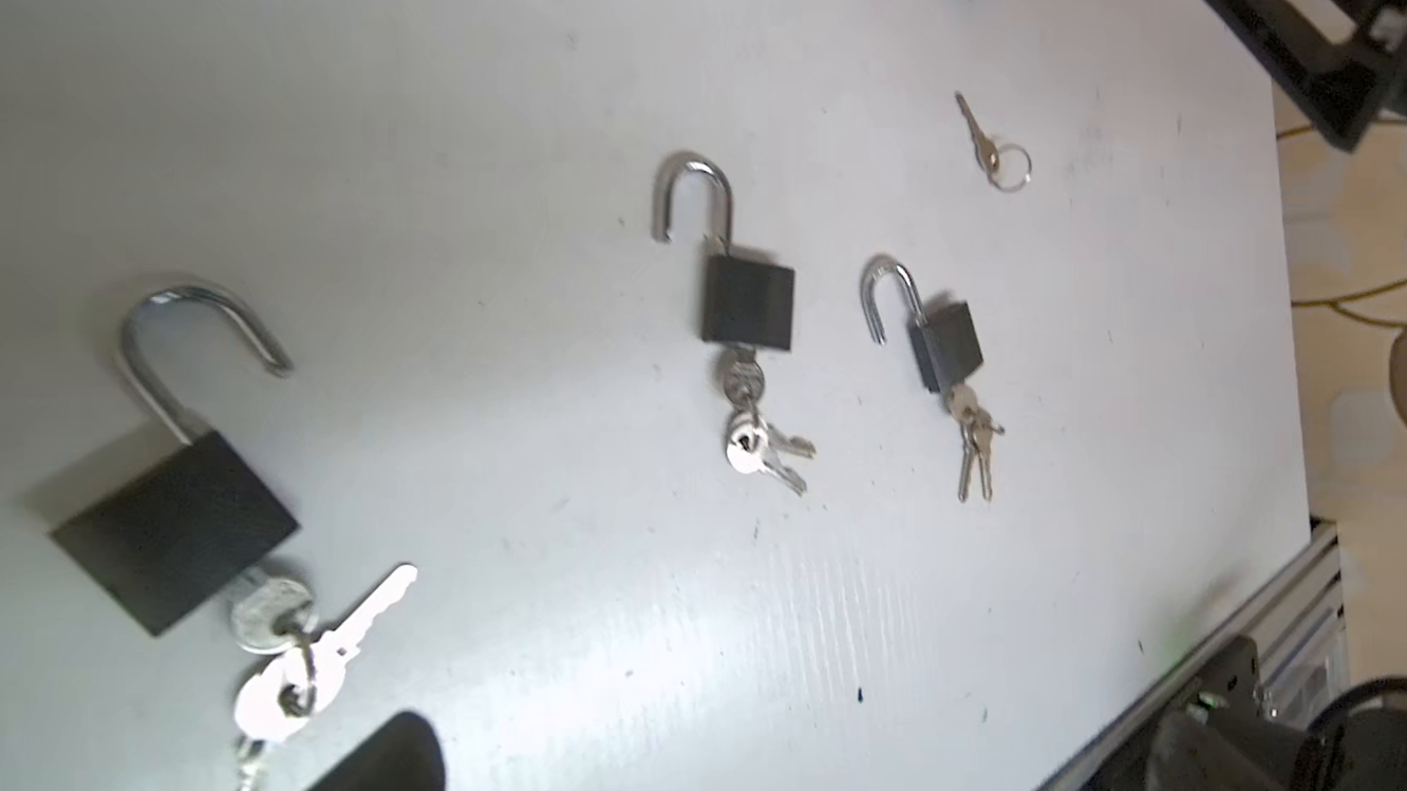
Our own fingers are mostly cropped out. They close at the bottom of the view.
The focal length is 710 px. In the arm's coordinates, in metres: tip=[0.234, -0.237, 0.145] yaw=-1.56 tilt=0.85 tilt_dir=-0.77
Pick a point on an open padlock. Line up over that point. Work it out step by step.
Open padlock: pixel (171, 533)
Where the gripper would land: (490, 590)
Error right in the picture: about -0.068 m
Error up in the picture: about 0.022 m
Picture right, in the arm's axes = (cos(yaw), sin(yaw)) = (cos(-1.56), sin(-1.56)) = (0.011, -1.000)
Picture up, in the arm's axes = (-sin(yaw), cos(yaw)) = (1.000, 0.011)
Move = error right * picture right + error up * picture up = -0.068 * (0.011, -1.000) + 0.022 * (1.000, 0.011) = (0.021, 0.068) m
Goal = tip + move = (0.234, -0.237) + (0.021, 0.068) = (0.255, -0.169) m
Distance to move = sqrt(0.021^2 + 0.068^2) = 0.071 m
Lined up before moving (within 0.02 m)? 0.071 >= 0.02, so no
